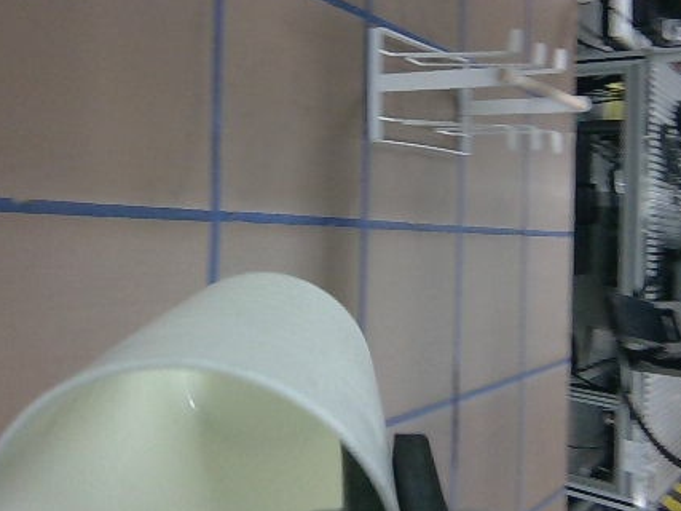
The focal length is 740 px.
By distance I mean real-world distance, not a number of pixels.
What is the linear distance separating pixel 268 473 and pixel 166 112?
1.483 ft

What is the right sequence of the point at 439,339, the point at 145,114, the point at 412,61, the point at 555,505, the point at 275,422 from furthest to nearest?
the point at 555,505 > the point at 439,339 > the point at 412,61 > the point at 145,114 > the point at 275,422

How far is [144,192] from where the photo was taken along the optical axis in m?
0.59

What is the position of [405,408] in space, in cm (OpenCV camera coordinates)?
(8.3, 19.2, 95.1)

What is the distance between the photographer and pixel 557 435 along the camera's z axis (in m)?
1.41

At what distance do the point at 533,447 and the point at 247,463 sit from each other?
119.5 centimetres

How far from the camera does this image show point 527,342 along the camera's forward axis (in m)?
1.26

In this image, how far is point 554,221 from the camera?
1.34 metres

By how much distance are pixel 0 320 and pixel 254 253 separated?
10.02 inches

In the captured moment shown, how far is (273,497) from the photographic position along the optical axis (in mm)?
203

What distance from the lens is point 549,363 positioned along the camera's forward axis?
1.35 m

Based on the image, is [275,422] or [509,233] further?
[509,233]

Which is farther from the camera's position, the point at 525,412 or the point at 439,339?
the point at 525,412

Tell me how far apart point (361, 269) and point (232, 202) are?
226mm

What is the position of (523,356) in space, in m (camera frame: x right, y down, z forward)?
(0.307, 0.169, 1.256)

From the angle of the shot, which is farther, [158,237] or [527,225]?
[527,225]

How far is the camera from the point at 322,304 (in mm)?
198

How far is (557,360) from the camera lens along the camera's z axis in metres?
1.39

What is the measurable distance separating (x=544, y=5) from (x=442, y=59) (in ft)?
1.28

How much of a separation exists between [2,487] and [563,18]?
4.459 feet

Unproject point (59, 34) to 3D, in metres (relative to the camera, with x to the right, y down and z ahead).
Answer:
(-0.202, -0.159, 0.520)

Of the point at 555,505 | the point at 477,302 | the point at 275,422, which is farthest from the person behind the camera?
the point at 555,505

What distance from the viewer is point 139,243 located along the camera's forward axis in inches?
23.38
